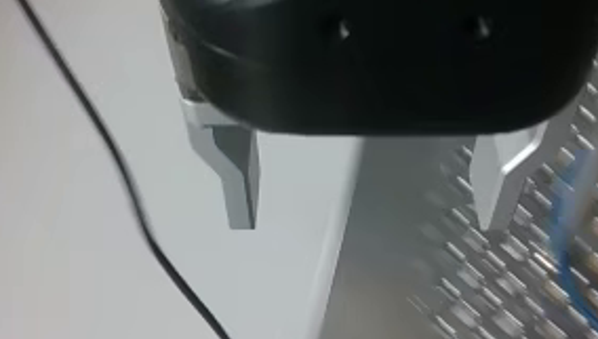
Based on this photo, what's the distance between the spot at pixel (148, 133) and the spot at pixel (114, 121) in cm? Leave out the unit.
2.7

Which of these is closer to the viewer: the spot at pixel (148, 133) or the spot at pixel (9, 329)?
spot at pixel (9, 329)

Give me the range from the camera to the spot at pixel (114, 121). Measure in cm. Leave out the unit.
41.1

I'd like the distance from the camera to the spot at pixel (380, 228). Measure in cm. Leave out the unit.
34.2

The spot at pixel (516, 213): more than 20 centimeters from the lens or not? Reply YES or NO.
YES

